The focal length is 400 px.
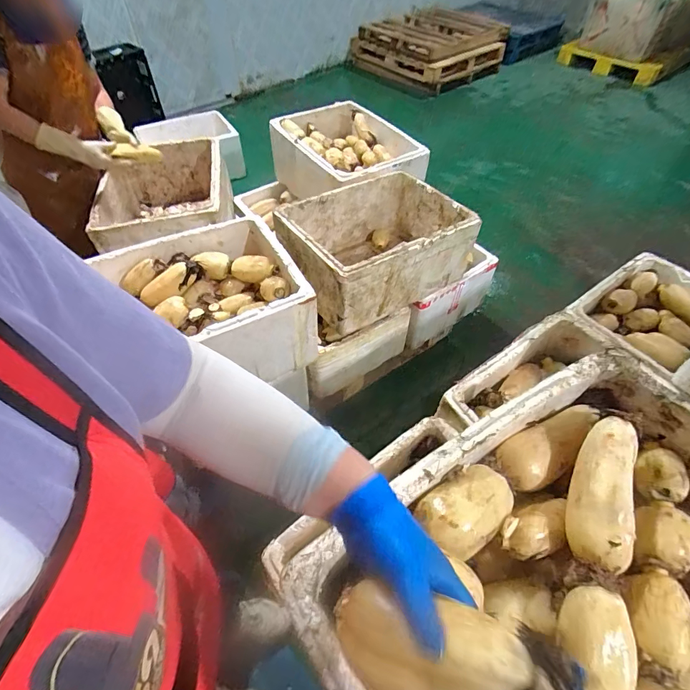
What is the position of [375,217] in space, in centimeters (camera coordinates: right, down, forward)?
(12.5, -52.1, 165.2)

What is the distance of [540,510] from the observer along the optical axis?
53.9 cm

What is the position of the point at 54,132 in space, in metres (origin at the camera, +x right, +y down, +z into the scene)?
(-0.944, -0.692, 1.310)

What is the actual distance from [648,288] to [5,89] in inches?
81.57

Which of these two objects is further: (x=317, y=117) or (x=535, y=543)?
(x=317, y=117)

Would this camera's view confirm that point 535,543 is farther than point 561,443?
No

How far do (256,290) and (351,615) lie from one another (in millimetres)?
1033

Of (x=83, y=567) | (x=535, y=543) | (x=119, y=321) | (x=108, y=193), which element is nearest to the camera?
(x=83, y=567)

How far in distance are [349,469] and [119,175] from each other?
1730 millimetres

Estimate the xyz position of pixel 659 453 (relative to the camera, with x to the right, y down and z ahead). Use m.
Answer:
(0.466, 0.161, 0.597)

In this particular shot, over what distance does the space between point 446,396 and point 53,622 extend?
2.672 ft

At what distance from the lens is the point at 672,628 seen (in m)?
0.448

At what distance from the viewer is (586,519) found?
49.4 centimetres

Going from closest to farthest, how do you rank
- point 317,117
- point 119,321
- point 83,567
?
point 83,567, point 119,321, point 317,117

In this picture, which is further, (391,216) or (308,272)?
(391,216)

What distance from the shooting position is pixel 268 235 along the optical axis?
1.263 metres

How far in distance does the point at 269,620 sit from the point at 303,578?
80.8 cm

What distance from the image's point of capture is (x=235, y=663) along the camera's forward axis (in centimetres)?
102.4

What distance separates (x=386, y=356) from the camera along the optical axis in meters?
1.611

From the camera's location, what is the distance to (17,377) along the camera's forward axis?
19.3cm

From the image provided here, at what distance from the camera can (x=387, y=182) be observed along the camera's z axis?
159.0cm

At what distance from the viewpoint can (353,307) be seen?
1.254 m

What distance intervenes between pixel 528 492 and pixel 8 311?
60.9 cm
